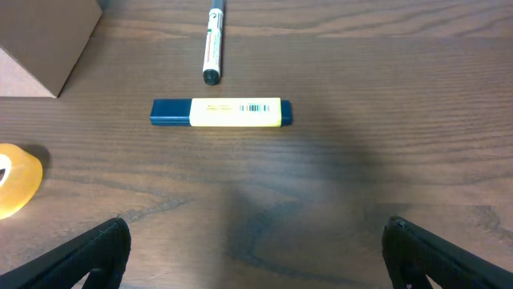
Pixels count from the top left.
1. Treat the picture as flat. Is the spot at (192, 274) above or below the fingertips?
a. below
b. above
a
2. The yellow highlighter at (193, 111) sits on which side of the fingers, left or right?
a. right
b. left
b
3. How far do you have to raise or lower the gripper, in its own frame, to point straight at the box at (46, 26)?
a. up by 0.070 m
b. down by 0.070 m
a
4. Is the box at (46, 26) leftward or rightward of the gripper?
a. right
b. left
b
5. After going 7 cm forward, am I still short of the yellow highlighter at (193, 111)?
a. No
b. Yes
b
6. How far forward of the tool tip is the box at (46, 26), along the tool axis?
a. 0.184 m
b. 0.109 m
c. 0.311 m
a
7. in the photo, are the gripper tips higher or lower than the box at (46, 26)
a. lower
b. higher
a
